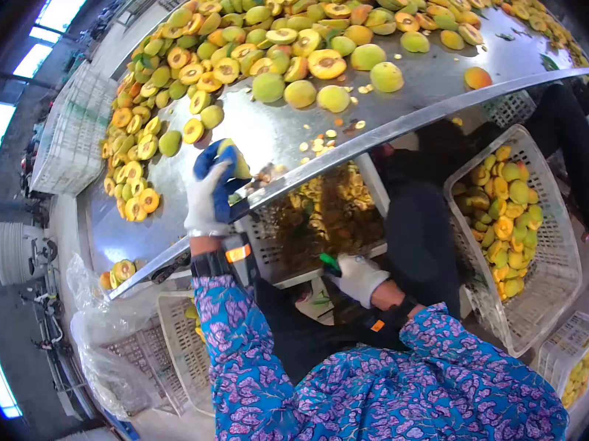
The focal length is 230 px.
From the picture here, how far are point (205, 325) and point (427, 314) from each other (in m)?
0.322

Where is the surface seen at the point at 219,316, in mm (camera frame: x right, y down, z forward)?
(-97, 123, 261)

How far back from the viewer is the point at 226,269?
0.289 m

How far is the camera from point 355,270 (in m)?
0.365

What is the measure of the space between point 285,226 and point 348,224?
205 mm

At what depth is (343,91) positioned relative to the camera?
0.337m

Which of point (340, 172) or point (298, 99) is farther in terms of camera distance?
point (340, 172)

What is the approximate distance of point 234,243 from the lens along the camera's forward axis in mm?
282

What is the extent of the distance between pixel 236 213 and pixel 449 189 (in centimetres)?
42.3

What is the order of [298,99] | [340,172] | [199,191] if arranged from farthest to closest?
1. [340,172]
2. [298,99]
3. [199,191]

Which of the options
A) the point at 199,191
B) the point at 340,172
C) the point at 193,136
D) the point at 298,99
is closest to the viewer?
the point at 199,191

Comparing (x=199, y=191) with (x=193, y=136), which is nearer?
(x=199, y=191)

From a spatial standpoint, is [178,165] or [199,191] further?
[178,165]

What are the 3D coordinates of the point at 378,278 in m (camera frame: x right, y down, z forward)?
(0.137, 0.094, 0.343)

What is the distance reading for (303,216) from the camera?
2.332 ft

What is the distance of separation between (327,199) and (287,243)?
0.188 metres

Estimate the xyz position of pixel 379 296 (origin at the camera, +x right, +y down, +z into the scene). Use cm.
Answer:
(13.3, 11.8, 32.2)

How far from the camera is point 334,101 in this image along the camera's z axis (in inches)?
13.51

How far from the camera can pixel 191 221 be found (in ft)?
0.954

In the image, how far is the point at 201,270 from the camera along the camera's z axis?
0.916 ft

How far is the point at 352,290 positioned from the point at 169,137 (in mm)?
521

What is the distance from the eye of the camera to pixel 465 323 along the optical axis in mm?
724

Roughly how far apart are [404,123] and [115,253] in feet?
2.764
